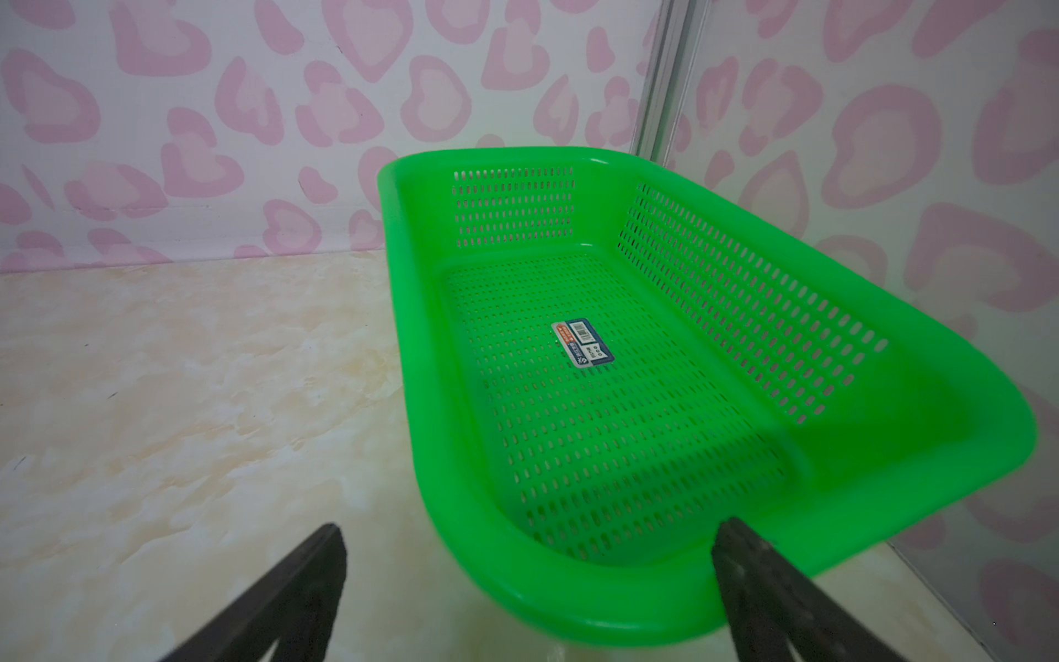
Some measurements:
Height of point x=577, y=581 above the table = 98 mm
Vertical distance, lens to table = 200 mm
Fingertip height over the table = 101 mm
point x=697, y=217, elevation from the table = 90 mm
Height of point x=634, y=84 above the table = 151 mm
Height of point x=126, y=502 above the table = 0 mm
